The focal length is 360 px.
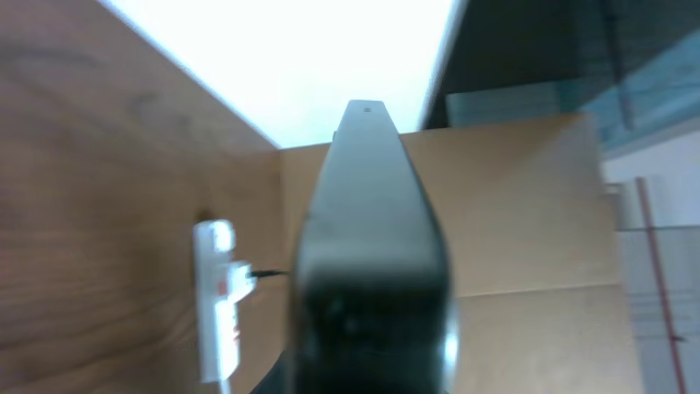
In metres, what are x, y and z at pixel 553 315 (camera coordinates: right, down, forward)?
(0.455, 0.268, 0.796)

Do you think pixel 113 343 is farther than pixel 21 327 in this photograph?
Yes

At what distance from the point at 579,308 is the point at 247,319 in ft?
2.340

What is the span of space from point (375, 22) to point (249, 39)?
0.158 metres

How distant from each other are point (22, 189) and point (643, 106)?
2.709 meters

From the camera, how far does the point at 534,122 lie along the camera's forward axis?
0.840m

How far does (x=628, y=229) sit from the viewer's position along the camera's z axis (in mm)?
2520

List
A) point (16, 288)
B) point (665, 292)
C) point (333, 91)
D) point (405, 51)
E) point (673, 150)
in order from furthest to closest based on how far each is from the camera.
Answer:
point (665, 292), point (673, 150), point (333, 91), point (405, 51), point (16, 288)

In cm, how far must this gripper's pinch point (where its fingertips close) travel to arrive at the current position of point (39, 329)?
27.6

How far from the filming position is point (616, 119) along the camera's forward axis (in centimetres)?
212.7

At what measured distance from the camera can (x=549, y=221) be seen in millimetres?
816

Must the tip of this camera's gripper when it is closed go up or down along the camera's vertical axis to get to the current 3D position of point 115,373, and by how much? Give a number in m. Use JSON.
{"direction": "down", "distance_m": 0.123}

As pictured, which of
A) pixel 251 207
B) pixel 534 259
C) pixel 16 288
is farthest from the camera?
pixel 534 259

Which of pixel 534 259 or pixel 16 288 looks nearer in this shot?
pixel 16 288

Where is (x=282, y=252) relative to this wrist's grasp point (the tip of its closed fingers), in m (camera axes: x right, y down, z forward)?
(-0.168, 0.100, 0.766)

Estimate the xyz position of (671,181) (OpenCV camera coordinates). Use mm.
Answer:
(2085, -105, 2299)

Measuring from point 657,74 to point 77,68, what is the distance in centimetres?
255.2

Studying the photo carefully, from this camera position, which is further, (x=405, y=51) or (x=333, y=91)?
(x=333, y=91)

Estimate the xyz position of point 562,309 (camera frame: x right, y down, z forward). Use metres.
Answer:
(0.474, 0.253, 0.794)

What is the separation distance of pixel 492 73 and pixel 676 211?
7.322 ft

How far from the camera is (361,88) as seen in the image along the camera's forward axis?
617 millimetres

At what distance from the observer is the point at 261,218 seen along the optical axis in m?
0.734

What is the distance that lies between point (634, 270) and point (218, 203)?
2.938 m

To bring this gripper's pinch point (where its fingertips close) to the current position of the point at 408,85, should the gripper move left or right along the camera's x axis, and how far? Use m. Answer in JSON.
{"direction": "right", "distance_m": 0.100}

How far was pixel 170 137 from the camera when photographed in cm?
43.4

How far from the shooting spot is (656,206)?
8.011 ft

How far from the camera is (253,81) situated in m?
0.549
